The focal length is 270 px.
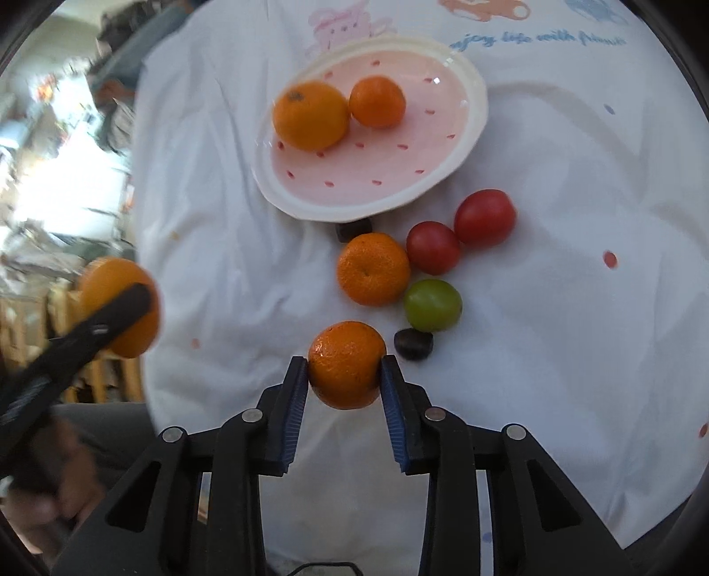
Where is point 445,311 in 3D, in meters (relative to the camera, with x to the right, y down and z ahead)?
(0.053, 0.009, 0.135)

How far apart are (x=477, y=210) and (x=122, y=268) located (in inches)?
7.70

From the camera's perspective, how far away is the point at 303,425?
170 millimetres

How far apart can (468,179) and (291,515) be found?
0.267 meters

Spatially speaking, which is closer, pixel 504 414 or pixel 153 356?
pixel 504 414

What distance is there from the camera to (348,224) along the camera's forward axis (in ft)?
0.576

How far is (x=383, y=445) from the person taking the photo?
0.463ft

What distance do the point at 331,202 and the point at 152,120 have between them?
39.4 centimetres

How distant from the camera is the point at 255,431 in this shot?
71 mm

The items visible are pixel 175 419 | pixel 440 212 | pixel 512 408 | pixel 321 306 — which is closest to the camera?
pixel 512 408

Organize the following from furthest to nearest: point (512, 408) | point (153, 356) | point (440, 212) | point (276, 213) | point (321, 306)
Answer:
1. point (153, 356)
2. point (276, 213)
3. point (321, 306)
4. point (440, 212)
5. point (512, 408)

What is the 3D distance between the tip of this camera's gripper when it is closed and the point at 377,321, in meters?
0.047

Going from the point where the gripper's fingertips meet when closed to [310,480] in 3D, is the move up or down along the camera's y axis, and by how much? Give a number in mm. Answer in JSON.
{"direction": "down", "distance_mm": 89}

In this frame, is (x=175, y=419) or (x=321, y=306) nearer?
(x=321, y=306)

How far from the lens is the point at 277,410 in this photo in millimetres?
81

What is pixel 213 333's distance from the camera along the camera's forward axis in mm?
211

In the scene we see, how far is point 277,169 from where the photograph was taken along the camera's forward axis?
0.205 metres

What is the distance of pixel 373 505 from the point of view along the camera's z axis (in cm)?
13.4

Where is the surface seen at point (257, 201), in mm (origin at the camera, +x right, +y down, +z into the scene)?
(-72, -78, 213)

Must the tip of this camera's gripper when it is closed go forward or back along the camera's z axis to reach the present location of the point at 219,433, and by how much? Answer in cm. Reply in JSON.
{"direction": "back", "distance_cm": 6.5}

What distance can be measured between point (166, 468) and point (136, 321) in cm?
9.0

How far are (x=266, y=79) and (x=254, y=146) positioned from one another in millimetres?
109

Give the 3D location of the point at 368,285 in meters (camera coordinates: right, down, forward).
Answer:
(0.013, -0.005, 0.151)

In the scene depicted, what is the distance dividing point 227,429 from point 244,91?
0.352 metres

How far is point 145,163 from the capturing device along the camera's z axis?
0.313 meters

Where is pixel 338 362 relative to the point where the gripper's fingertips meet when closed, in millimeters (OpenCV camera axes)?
(-4, -7, -15)

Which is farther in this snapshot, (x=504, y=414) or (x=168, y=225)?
(x=168, y=225)
